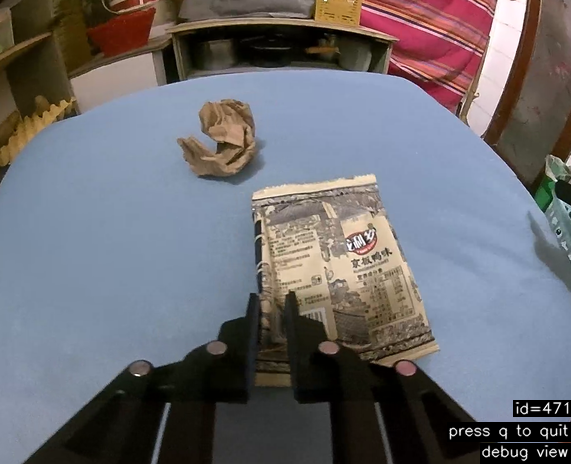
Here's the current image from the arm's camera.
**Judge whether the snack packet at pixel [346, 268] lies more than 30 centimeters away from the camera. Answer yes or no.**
No

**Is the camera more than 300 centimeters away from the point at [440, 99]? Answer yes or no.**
No

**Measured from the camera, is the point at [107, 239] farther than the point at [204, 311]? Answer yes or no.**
Yes

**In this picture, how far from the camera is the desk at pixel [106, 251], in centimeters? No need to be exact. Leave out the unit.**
14

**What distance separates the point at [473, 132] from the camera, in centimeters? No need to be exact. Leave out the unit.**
29

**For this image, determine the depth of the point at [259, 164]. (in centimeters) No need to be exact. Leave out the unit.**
19

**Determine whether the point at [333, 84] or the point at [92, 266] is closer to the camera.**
point at [92, 266]

